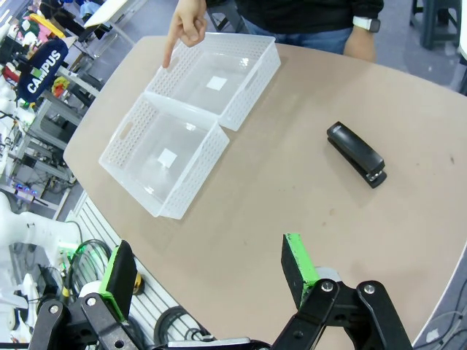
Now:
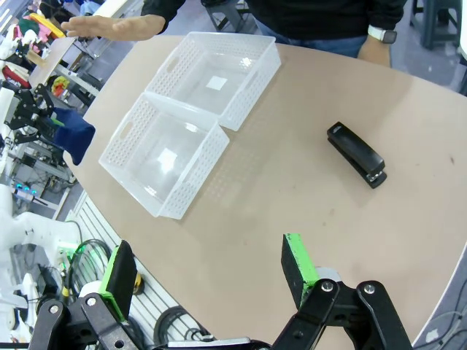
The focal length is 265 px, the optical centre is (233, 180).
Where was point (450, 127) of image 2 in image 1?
[450, 126]
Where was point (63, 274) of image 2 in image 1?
[63, 274]
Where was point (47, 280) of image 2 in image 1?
[47, 280]
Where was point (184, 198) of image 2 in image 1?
[184, 198]
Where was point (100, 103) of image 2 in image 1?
[100, 103]
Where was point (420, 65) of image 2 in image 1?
[420, 65]
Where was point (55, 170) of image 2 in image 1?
[55, 170]
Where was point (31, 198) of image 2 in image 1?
[32, 199]
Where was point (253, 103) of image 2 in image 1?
[253, 103]
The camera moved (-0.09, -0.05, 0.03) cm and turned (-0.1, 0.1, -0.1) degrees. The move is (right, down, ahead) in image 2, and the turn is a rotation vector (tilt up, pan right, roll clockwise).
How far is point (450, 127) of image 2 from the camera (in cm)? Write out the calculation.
Match in image 1: (450, 126)
Lens distortion: too large to triangulate
Depth ≈ 33.8 cm
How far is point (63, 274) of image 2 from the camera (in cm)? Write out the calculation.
Match in image 1: (63, 274)
Lens distortion: too large to triangulate
Depth ≈ 79.1 cm
